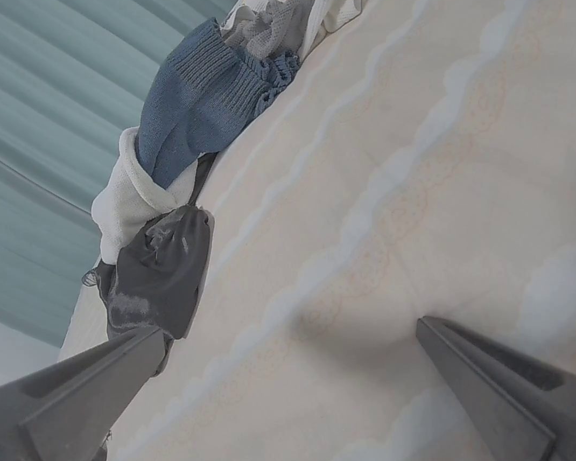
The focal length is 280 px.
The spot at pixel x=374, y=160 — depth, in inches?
5.0
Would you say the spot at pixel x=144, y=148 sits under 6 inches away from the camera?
no
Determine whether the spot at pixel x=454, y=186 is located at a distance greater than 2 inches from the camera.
yes
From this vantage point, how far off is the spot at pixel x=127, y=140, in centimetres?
27.6
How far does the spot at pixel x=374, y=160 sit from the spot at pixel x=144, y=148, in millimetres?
255
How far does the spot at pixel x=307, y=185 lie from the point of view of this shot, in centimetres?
16.1
